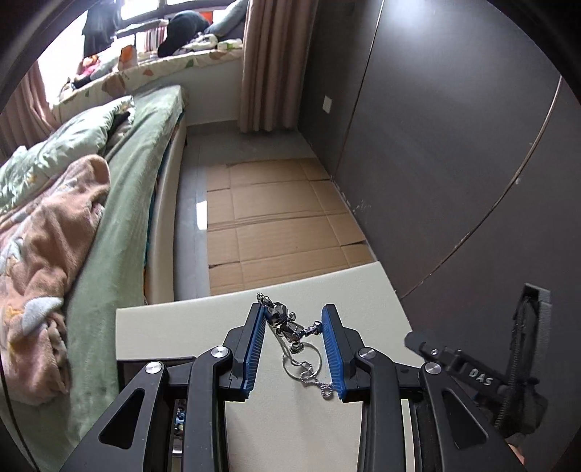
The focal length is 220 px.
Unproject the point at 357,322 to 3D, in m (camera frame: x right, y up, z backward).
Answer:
(0.093, -0.099, -0.299)

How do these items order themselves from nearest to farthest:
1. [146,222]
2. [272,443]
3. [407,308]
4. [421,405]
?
[421,405]
[272,443]
[146,222]
[407,308]

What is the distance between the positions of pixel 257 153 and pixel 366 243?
85.5cm

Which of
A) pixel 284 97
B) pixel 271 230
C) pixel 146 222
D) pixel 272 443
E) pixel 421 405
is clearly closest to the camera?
pixel 421 405

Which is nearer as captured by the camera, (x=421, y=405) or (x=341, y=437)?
(x=421, y=405)

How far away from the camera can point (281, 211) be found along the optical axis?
101.2 cm

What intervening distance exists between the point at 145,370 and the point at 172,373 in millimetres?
11

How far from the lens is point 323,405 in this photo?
0.759 feet

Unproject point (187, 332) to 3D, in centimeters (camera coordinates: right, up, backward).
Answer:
(-14.1, -10.7, -26.3)

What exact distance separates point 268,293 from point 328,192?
92.3cm

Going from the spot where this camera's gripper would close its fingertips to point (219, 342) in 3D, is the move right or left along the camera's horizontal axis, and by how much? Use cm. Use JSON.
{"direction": "left", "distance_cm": 9.4}

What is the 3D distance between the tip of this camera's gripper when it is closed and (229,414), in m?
0.196

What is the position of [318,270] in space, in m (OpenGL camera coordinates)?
(0.101, -0.069, -0.854)

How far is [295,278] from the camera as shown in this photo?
2.707 feet

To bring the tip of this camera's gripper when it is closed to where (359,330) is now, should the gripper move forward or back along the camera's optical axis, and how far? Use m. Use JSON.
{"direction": "forward", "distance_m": 0.162}

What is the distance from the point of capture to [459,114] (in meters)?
0.383

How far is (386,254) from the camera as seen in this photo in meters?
0.848

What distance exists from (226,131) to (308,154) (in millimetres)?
640

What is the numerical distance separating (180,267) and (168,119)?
62.2 centimetres

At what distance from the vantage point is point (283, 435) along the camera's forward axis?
0.204m

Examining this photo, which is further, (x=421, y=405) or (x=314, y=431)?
(x=314, y=431)

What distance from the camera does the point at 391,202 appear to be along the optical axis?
764 millimetres

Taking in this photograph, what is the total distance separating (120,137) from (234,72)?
3.176 ft

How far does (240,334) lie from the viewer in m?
0.092

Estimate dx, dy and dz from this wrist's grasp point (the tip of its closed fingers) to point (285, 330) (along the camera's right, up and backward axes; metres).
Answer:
(-0.004, -0.009, 0.010)

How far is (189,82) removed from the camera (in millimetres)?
1008
